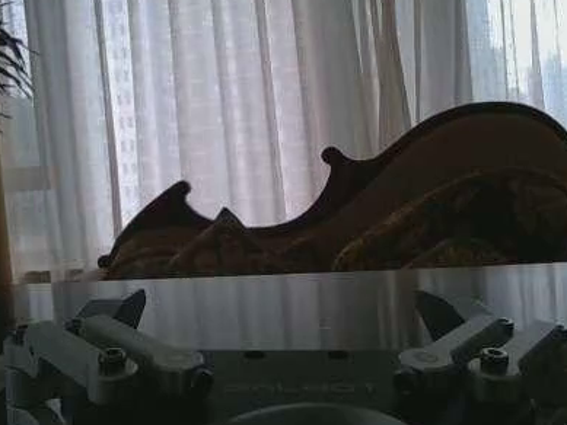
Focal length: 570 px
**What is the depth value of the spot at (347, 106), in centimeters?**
248.0

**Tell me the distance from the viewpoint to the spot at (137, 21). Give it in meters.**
2.566

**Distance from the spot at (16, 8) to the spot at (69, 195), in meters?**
0.965

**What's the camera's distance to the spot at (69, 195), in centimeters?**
270.8

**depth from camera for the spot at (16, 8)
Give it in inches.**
104.2

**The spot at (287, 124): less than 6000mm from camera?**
Yes

